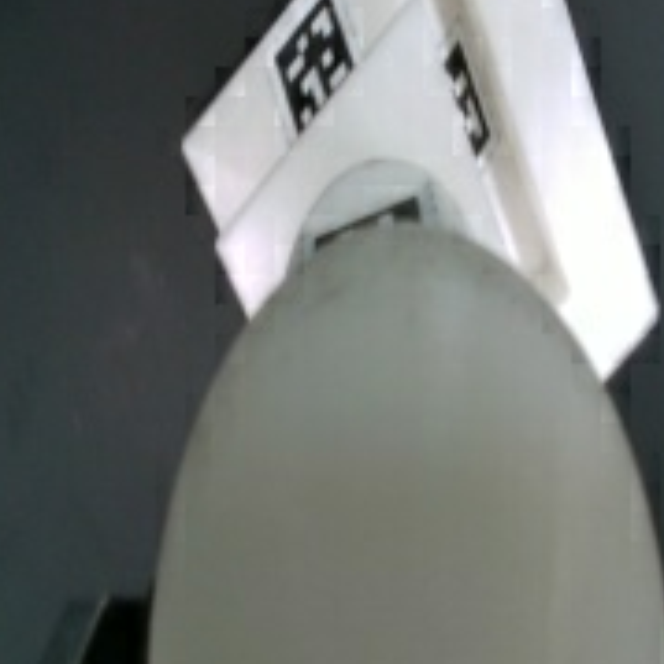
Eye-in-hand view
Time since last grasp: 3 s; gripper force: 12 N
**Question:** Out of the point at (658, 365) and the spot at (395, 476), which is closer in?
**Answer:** spot at (395, 476)

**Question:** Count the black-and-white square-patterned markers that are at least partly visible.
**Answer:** Three markers are at least partly visible.

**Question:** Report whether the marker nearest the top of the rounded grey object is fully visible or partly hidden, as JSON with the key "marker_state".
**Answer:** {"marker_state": "partly hidden"}

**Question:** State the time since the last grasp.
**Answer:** 3 s

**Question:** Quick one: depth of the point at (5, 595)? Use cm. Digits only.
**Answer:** 22.9

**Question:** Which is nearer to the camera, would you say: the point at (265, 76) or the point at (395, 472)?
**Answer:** point at (395, 472)

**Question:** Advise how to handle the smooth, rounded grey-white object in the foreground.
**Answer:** Grip it evenly on opposite sides with moderate force, since its smooth curved surface could slip.

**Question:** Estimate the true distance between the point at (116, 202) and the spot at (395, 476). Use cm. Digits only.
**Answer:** 16.1

